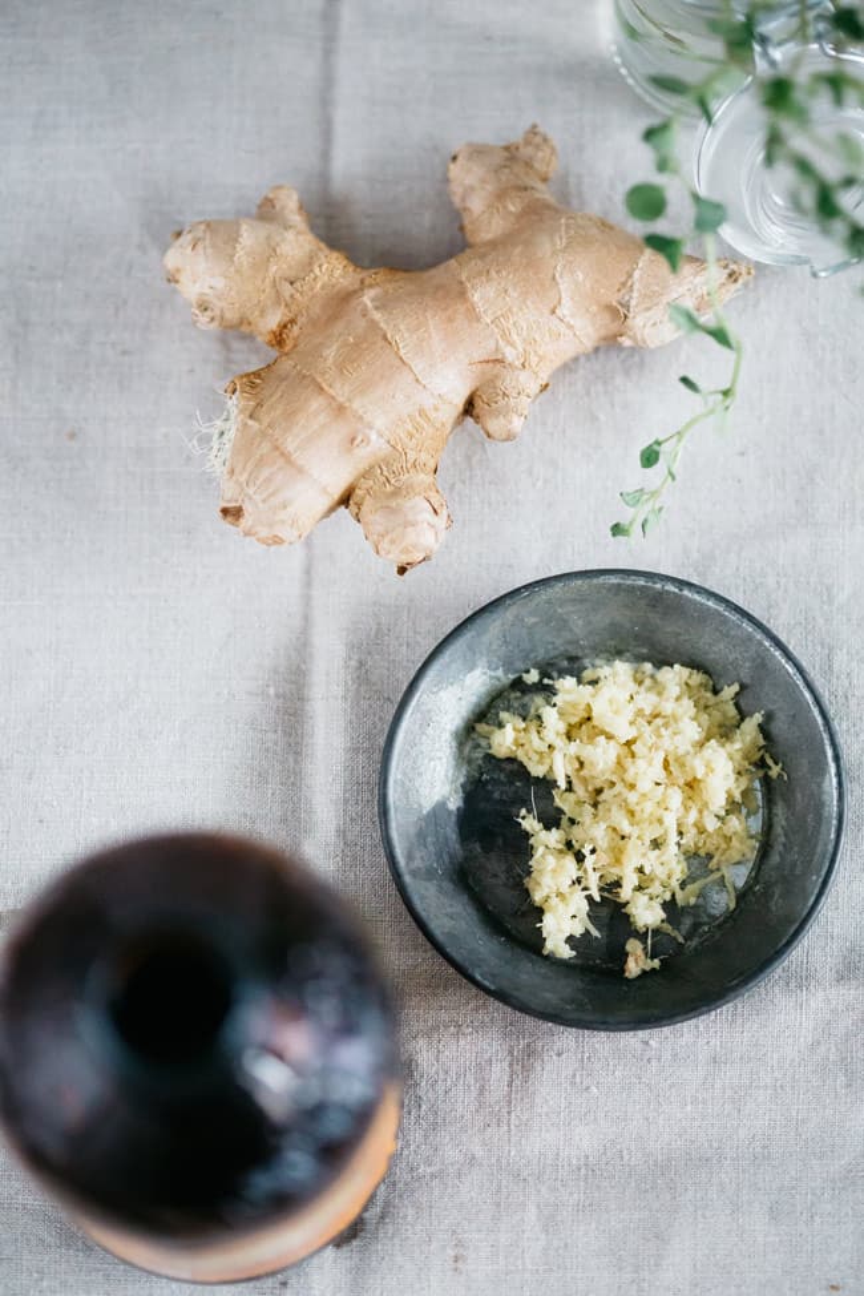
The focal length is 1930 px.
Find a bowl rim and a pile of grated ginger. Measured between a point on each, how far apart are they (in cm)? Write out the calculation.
Bowl rim: at (685, 592), depth ≈ 44.5 cm
Pile of grated ginger: at (634, 794), depth ≈ 44.6 cm
Difference across the image ≈ 4.8 cm
Depth difference = 44.6 - 44.5 = 0.1 cm
Distance = sqrt(difference across the image^2 + depth difference^2) = sqrt(4.8^2 + 0.1^2) = 4.8 cm
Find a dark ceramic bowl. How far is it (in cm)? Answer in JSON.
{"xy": [488, 794], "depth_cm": 46.4}
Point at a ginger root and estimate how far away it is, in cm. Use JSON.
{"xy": [412, 342], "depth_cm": 44.5}
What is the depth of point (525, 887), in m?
0.459
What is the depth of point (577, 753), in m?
0.453
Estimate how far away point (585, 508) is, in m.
0.472
